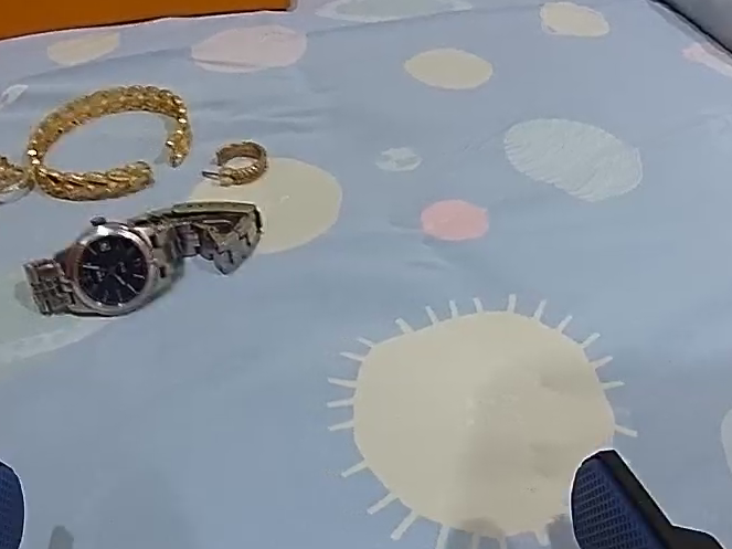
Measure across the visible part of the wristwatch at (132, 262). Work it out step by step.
Actual size ≈ 6.4 cm
Edge pixels: (27, 280), (257, 241)
Size in pixels = √((257 − 27)² + (280 − 241)²) = 233 px
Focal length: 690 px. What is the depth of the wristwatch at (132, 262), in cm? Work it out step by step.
Distance from the camera = focal length × actual size ÷ size in pixels = 690 × 6.4 ÷ 233 = 19.0 cm
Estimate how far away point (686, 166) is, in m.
0.212
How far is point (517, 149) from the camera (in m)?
0.220
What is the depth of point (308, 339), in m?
0.168
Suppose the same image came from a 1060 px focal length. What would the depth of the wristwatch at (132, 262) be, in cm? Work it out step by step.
Distance from the camera = focal length × actual size ÷ size in pixels = 1060 × 6.4 ÷ 233 = 29.1 cm
